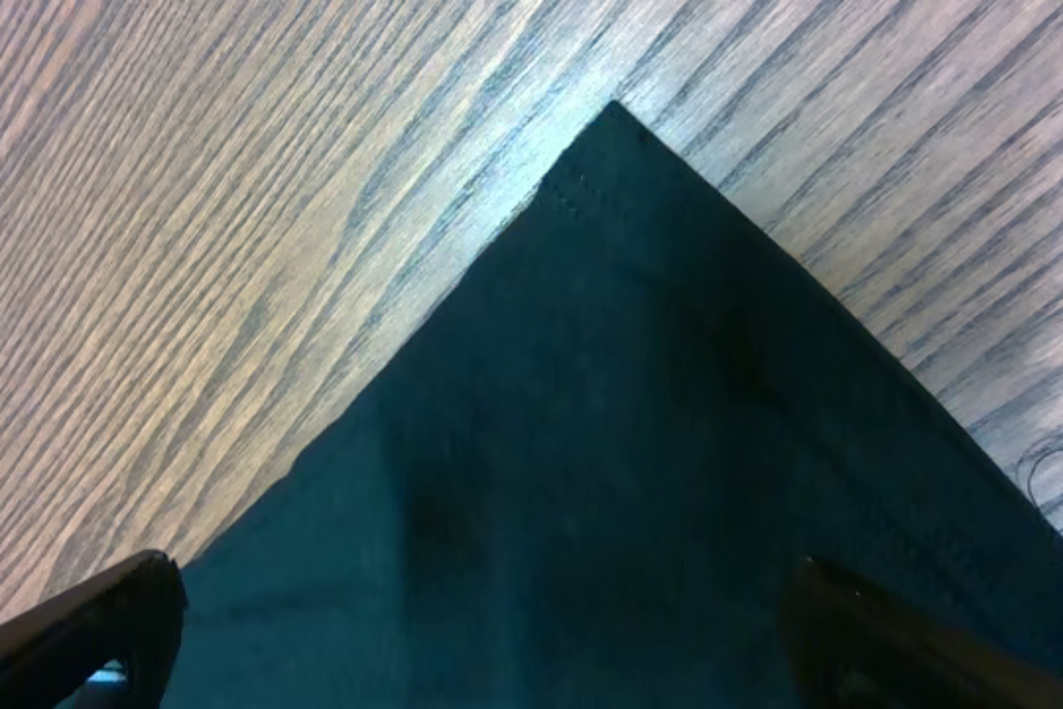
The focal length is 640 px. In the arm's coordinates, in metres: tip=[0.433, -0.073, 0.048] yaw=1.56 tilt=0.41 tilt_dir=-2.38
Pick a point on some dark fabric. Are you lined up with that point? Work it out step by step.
Dark fabric: pixel (638, 430)
Spot straight below the gripper: (548, 473)
Offset right in the picture ~ 0.020 m
Offset up in the picture ~ 0.012 m
Picture right, in the arm's axes = (cos(yaw), sin(yaw)) = (cos(1.56), sin(1.56)) = (0.011, 1.000)
Picture up, in the arm's axes = (-sin(yaw), cos(yaw)) = (-1.000, 0.011)
Move = offset right * picture right + offset up * picture up = 0.020 * (0.011, 1.000) + 0.012 * (-1.000, 0.011) = (-0.012, 0.020) m
Goal = tip + move = (0.433, -0.073) + (-0.012, 0.020) = (0.421, -0.053) m
Length of the move = sqrt((-0.012)**2 + 0.020**2) = 0.023 m
Lined up (within 0.02 m)? 0.023 >= 0.02, so no
